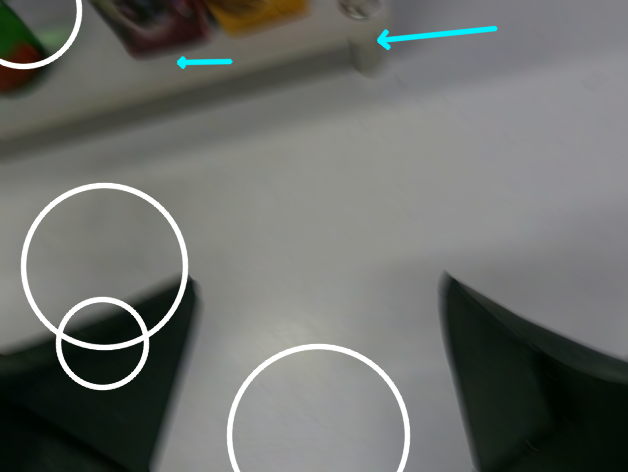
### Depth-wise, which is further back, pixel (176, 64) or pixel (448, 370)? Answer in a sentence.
That's pixel (176, 64).

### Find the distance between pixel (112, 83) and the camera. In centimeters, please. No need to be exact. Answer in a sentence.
I'd say 35 cm.

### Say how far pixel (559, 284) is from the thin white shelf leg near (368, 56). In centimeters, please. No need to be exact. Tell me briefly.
Straight line: 23 cm.

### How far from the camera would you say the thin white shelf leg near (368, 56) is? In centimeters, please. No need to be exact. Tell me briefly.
Looks like 35 cm.

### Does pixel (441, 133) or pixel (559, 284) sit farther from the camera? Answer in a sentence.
Pixel (441, 133) is further.

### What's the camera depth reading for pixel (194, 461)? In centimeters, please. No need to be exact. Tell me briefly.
29 cm or so.

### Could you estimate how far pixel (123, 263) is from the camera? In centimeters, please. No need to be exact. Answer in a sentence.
The depth is 36 cm.

